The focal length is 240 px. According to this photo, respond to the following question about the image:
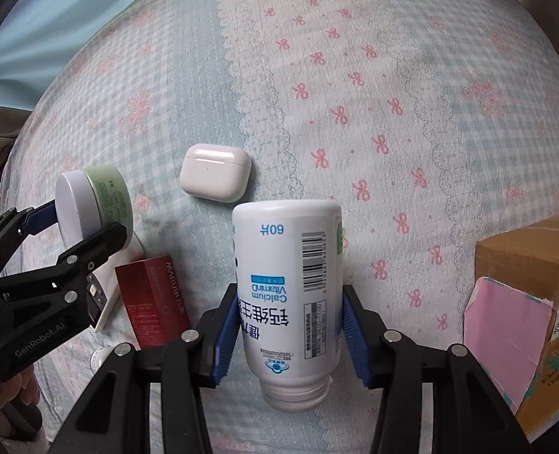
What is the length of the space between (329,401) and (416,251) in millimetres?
153

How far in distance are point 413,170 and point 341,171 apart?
5.5 centimetres

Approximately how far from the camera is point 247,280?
3.49 inches

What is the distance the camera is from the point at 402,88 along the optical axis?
0.148 m

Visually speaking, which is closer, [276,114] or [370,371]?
[370,371]

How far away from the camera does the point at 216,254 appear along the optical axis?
18.4 centimetres

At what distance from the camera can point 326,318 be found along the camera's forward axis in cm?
8.7

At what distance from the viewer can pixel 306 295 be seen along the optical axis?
8.3 cm

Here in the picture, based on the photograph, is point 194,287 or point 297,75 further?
point 194,287

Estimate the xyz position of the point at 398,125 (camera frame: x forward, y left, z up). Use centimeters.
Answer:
(15.1, -8.9, 7.7)

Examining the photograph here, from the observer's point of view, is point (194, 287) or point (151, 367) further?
point (194, 287)

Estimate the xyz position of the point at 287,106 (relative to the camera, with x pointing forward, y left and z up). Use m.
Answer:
(0.169, -0.006, 0.094)

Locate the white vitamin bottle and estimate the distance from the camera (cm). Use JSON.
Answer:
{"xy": [289, 295], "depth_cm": 8.3}

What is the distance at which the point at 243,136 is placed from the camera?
17.6 centimetres

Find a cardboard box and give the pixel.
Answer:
(527, 253)

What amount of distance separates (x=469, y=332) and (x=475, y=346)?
1.5 cm

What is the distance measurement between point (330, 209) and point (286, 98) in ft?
0.414

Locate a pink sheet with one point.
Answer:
(504, 334)

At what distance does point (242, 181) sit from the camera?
0.167 m

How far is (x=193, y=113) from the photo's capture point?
0.184 m
